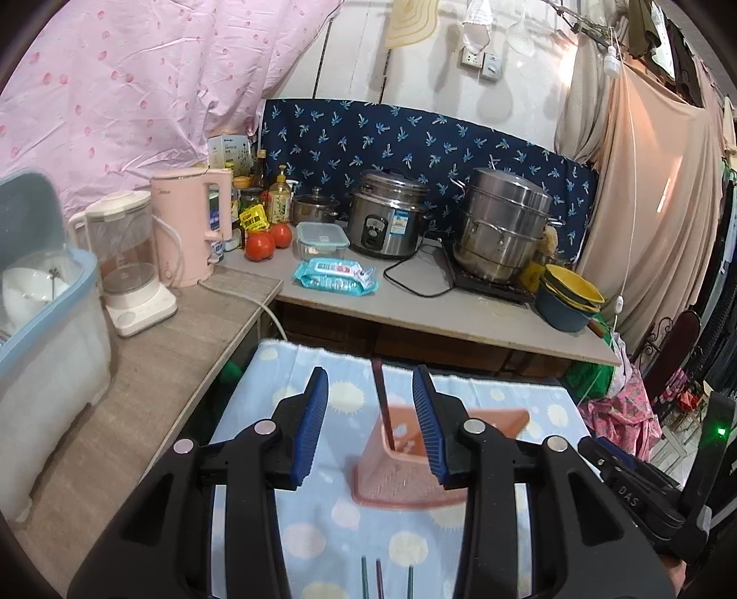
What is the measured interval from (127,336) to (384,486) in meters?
0.466

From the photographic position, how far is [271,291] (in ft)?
1.918

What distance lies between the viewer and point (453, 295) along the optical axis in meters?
0.787

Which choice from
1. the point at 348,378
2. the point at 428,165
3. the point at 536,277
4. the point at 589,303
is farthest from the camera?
the point at 428,165

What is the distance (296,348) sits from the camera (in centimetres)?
50.1

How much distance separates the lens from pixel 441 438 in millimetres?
75

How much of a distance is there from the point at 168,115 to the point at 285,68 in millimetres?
627

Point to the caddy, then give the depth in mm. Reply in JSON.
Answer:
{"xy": [406, 479], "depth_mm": 241}

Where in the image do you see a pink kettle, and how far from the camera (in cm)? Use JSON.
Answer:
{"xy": [189, 226], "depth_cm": 47.9}

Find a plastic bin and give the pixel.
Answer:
(46,323)

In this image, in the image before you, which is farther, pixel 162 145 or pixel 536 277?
pixel 536 277

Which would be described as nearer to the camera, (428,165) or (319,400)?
(319,400)

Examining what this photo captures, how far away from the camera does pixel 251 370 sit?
1.436 feet

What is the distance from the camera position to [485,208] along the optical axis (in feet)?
2.413

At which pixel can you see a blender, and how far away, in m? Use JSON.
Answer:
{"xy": [129, 263], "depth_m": 0.376}

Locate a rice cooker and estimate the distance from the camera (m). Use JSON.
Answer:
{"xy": [386, 220], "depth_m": 0.827}

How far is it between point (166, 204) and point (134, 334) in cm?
25.3

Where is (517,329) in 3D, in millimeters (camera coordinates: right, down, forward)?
(404, 83, 697)

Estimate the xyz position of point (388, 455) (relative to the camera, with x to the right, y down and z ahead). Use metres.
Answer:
(0.016, 0.134, 0.216)

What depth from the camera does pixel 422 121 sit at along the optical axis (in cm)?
90.3

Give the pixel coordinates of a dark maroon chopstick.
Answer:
(383,406)

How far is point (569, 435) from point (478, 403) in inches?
8.97

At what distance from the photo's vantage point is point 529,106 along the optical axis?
88.6cm
